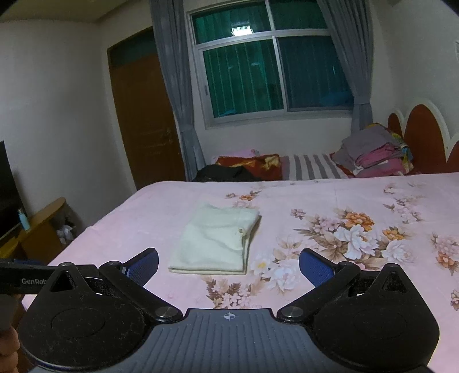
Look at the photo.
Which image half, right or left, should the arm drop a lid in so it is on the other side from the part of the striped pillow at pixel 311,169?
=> left
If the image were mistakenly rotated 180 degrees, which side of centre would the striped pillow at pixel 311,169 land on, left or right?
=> left
